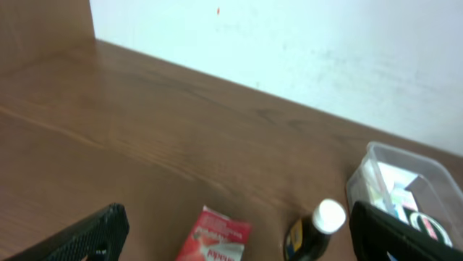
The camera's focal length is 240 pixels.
left or right: which way does the white cap at (328, 217) go to reach the container at (399, 180)? -> right
In image coordinates, is the end effector's position right of the dark bottle? Write 1 for yes and 0 for no. -> 0
To drag the dark bottle across to the container at (399, 180), does it go up or down in the image? -> up
Depth check: is the dark bottle closer to or farther from the camera than the container at (399, 180) is? Answer closer or farther. -> closer
To get to the container at (399, 180), which way along the depth axis does the white cap at (328, 217) move, closer to the camera or farther from it? -> farther
